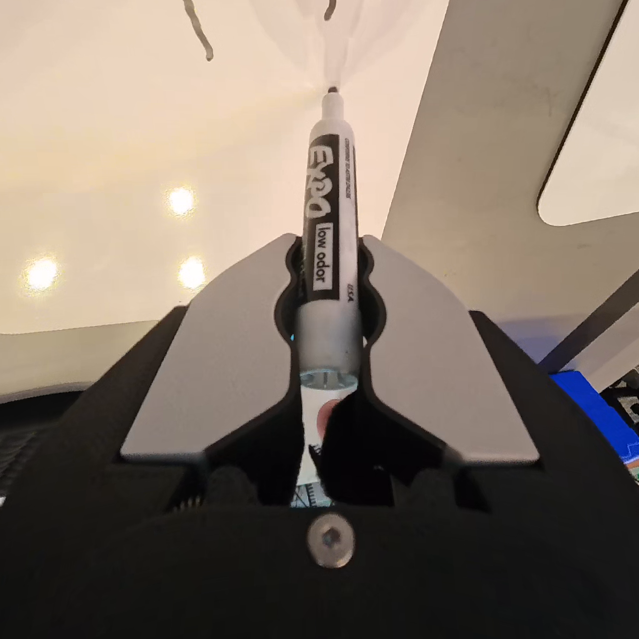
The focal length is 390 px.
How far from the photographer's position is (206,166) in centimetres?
16.9

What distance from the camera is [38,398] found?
0.963 feet

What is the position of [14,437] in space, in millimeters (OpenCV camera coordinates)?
(-209, 77, 295)

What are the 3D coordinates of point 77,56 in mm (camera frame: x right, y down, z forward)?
(-82, -91, 126)

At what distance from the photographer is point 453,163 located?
0.19 metres

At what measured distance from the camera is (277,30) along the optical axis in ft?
0.42

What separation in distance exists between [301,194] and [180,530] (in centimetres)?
16.4

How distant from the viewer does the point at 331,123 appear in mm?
126

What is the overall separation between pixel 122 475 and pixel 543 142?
230 millimetres

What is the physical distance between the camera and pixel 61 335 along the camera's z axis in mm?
244

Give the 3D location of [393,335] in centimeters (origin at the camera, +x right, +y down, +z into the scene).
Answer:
(1.7, 0.2, 8.8)

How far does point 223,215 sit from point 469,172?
0.13 m

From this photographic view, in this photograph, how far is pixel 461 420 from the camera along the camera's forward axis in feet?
0.23

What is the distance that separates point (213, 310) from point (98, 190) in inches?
4.61

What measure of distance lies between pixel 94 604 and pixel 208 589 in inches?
0.49

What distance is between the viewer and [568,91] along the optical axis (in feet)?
0.56

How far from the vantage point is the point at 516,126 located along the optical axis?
182mm

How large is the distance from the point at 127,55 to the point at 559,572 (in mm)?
174
